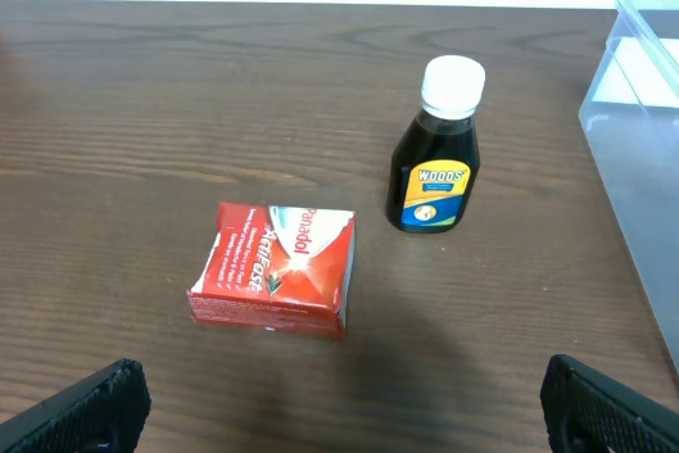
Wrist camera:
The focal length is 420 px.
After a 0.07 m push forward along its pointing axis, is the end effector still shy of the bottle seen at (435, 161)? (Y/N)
Y.

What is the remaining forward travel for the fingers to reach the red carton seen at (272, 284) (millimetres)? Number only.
113

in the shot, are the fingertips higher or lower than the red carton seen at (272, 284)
Lower.

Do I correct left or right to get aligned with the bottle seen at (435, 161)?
right

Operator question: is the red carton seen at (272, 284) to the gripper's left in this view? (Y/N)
Y.

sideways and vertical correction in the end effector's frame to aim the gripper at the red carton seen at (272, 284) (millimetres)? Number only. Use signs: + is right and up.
-32, -49

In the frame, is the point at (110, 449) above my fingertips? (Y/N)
N.

